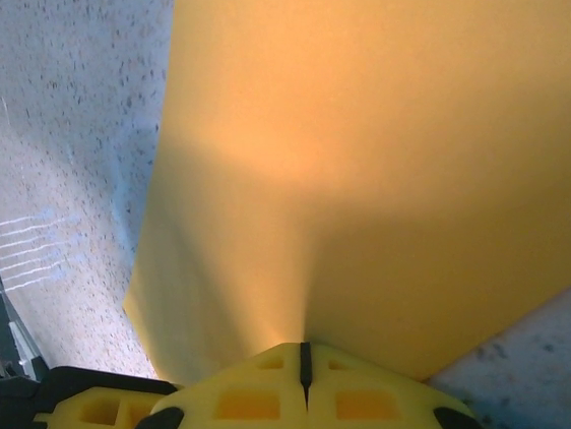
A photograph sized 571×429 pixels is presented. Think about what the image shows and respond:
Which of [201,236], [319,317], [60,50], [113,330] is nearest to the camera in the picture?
[319,317]

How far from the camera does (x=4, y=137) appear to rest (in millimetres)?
303

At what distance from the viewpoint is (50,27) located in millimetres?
169

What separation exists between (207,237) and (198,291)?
23 millimetres

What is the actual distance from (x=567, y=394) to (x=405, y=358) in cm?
2.6

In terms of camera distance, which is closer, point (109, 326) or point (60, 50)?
point (60, 50)

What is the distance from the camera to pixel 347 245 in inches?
3.02

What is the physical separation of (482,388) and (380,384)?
0.054 feet

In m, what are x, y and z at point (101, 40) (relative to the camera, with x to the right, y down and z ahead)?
(-0.062, -0.059, 0.135)

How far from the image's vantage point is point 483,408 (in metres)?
0.064

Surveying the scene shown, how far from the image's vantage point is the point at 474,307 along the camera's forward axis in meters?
0.061

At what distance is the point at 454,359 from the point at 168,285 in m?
0.109

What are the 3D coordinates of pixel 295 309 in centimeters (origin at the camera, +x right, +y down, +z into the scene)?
(0.2, 2.3, 9.5)

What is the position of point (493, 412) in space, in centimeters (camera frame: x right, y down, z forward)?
(3.4, 3.2, 6.3)

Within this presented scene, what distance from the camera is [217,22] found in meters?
0.089

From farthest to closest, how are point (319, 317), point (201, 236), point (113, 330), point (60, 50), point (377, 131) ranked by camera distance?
1. point (113, 330)
2. point (60, 50)
3. point (201, 236)
4. point (319, 317)
5. point (377, 131)

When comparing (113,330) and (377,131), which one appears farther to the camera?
(113,330)

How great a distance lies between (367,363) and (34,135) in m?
0.240

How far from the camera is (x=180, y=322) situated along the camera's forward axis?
0.148m

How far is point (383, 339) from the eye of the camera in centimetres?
7.6

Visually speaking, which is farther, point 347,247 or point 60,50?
point 60,50

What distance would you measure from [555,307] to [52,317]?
1.316 feet

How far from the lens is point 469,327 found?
0.203ft
